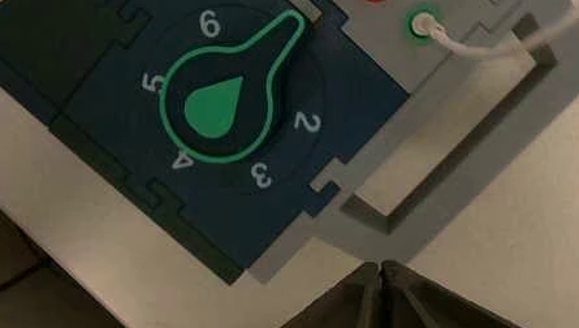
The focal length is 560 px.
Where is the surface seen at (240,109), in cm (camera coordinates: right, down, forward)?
(-1.7, -1.9, 20.0)

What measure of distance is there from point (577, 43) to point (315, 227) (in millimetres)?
123

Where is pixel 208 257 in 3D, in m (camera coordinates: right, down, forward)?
(-0.033, 0.039, 0.234)

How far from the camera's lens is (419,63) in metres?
0.207

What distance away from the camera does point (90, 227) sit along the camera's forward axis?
0.337 metres

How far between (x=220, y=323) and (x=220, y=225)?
0.413 feet

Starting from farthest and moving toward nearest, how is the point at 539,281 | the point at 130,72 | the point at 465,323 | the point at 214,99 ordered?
the point at 539,281 → the point at 130,72 → the point at 214,99 → the point at 465,323

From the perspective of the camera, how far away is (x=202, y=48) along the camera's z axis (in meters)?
0.199

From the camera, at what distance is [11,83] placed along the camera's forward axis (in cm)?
23.6

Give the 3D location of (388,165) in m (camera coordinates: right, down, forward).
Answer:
(0.050, 0.001, 0.275)

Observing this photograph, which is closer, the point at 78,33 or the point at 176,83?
the point at 176,83

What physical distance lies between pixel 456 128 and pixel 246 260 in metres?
0.119

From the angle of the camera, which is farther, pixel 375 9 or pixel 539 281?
pixel 539 281

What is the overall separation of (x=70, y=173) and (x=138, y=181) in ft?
0.386

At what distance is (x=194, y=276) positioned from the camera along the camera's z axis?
0.330 m

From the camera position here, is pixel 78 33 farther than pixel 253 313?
No

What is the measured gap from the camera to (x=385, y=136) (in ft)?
0.702

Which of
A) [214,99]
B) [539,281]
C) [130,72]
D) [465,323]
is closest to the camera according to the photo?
[465,323]

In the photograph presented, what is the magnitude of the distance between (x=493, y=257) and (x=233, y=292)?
0.498ft

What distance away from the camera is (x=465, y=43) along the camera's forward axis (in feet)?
0.665

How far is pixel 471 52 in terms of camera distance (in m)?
0.201

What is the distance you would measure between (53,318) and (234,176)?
33.4cm

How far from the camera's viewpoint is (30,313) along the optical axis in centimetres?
47.3
